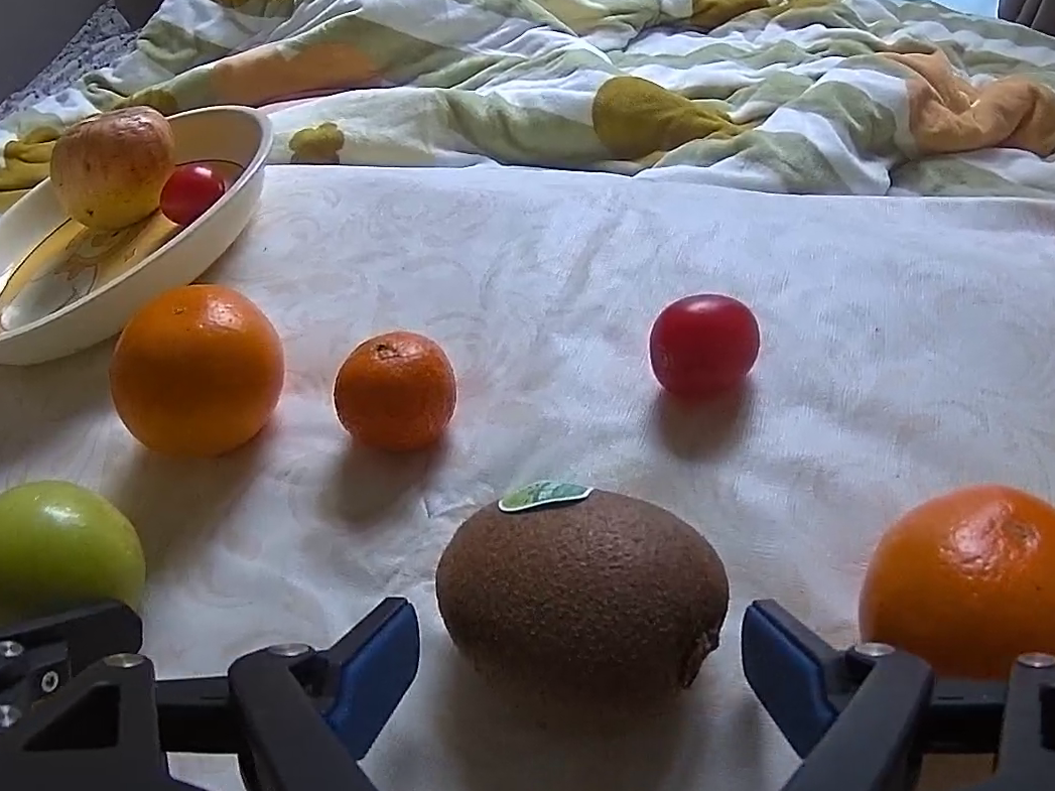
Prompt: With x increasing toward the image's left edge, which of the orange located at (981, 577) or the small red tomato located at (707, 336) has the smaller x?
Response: the orange

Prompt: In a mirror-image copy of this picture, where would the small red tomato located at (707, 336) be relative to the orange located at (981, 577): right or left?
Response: right

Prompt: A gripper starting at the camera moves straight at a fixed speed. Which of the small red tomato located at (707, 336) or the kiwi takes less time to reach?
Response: the kiwi

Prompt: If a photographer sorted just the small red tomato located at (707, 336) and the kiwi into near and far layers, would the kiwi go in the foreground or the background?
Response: the foreground

